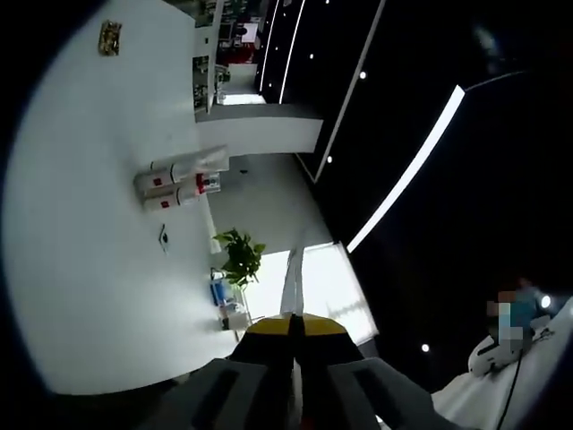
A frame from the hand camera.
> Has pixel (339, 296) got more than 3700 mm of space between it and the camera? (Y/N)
N
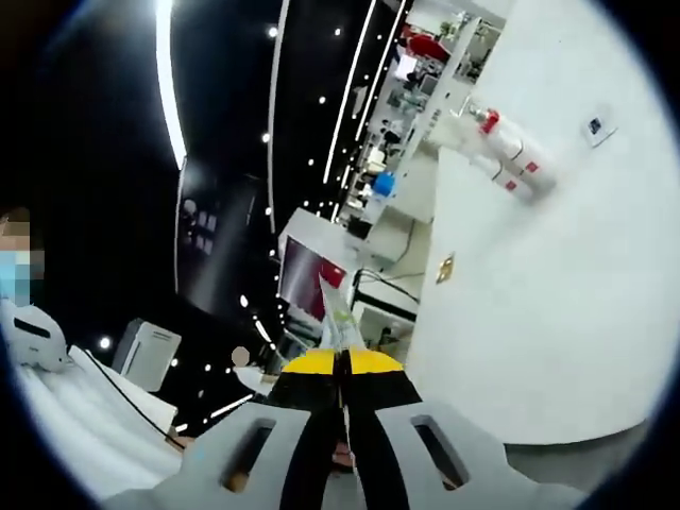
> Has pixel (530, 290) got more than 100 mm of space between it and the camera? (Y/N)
Y
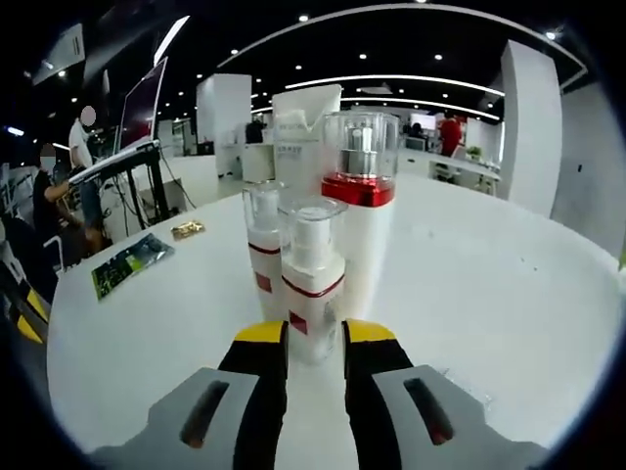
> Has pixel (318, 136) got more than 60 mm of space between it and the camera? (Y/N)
Y
